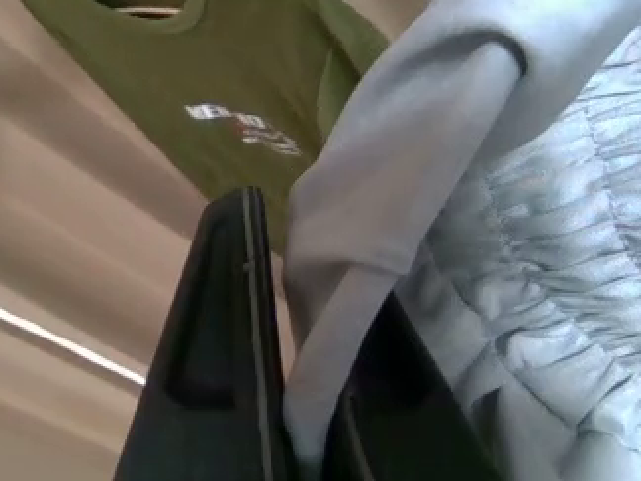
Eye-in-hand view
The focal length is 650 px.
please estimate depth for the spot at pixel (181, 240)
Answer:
Approx. 893 mm
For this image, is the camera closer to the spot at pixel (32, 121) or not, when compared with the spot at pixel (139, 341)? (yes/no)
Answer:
Yes
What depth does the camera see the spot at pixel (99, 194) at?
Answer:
Approx. 785 mm
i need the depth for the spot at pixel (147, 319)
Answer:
Approx. 899 mm
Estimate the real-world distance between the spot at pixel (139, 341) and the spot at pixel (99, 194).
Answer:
Approx. 232 mm
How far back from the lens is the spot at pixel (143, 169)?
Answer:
Approx. 813 mm
